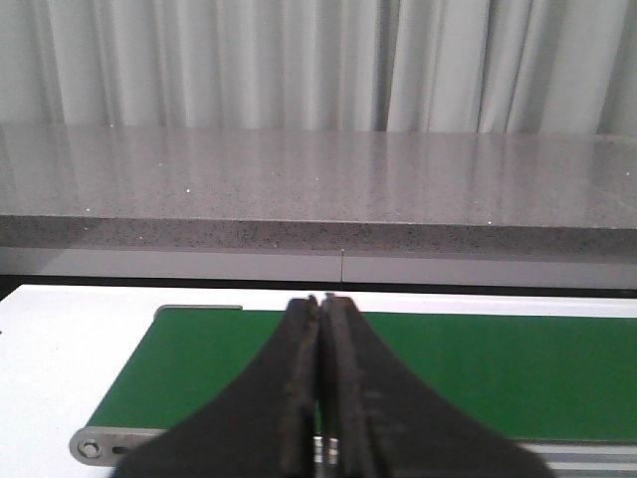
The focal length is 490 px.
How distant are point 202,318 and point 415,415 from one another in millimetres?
388

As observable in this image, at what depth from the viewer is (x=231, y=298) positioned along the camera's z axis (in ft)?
1.978

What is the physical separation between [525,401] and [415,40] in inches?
36.99

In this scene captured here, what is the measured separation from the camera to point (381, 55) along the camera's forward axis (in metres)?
1.136

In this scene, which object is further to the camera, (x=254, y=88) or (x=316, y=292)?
(x=254, y=88)

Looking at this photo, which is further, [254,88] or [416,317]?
[254,88]

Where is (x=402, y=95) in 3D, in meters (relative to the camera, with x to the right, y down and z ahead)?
(0.197, -0.289, 1.160)

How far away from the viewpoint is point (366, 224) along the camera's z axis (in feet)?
1.919

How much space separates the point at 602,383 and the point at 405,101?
906 millimetres

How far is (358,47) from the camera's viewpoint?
1.112 m

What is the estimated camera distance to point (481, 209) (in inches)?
24.82

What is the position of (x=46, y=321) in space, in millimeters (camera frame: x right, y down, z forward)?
(-307, 117, 553)

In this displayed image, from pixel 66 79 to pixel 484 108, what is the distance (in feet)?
3.183

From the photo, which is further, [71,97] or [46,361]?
[71,97]

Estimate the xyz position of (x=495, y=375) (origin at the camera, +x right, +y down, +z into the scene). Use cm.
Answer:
(13.0, 11.8, 36.3)

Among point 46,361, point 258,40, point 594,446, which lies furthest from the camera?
point 258,40

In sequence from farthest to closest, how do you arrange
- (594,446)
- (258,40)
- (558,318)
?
(258,40) > (558,318) > (594,446)

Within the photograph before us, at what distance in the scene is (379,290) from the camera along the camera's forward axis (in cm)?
63.0

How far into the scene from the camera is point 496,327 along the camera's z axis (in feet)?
1.389

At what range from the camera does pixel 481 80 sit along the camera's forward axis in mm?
1136

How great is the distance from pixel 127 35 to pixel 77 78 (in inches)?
6.32

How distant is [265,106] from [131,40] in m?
0.323

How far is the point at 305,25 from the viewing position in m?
1.101
